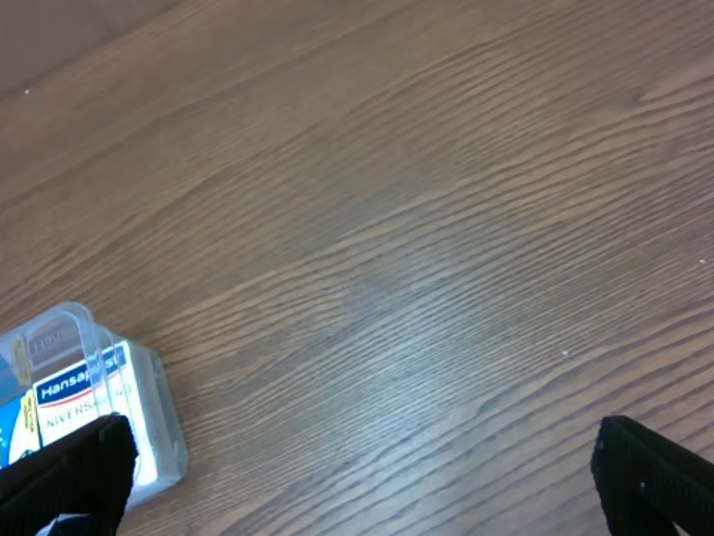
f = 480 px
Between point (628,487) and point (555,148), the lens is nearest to point (628,487).
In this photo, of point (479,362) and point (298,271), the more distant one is point (298,271).
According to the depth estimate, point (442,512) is 0.314 metres from the camera.
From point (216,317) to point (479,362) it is 0.214 metres.
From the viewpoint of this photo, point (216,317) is 0.402 metres away.
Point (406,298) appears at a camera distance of 0.371 metres.
